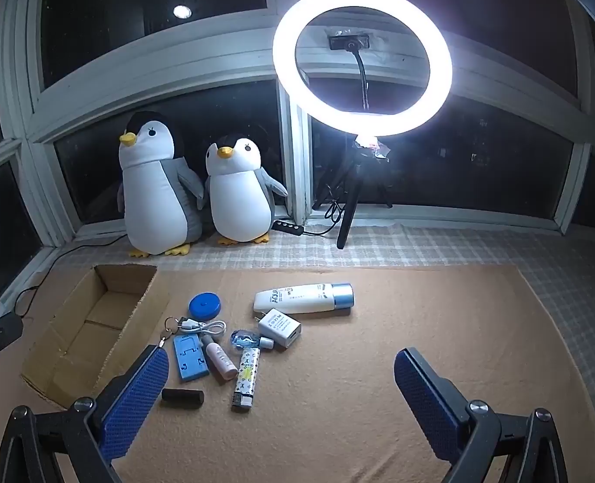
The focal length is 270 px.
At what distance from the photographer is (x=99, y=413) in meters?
0.052

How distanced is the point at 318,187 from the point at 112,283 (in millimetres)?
464

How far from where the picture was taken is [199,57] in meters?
0.382

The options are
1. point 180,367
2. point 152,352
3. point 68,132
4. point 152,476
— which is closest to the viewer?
point 152,352

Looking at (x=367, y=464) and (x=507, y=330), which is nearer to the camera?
(x=367, y=464)

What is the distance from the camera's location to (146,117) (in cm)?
42.4

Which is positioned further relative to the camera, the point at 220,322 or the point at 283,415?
the point at 220,322

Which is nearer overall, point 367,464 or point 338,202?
point 367,464

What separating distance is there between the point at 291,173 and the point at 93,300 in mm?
461

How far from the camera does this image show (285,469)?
0.197 meters

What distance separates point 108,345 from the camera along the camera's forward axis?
0.315 metres

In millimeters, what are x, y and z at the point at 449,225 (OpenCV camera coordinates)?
(375, -49, 589)

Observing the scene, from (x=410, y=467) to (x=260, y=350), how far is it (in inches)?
9.34

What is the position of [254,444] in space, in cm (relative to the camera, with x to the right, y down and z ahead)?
(-4.2, 21.2, 22.1)

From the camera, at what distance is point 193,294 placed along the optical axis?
1.365ft

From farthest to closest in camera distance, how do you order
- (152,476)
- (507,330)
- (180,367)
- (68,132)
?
(68,132) > (507,330) > (180,367) > (152,476)

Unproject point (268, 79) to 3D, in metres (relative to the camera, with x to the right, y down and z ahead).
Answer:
(-0.051, -0.323, 0.460)

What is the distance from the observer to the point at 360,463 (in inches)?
7.81

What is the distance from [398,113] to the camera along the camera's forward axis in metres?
0.368

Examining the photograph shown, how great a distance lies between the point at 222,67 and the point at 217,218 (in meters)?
0.294

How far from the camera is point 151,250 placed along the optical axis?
19.78 inches

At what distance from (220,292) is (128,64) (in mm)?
494

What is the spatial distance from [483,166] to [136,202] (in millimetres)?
803
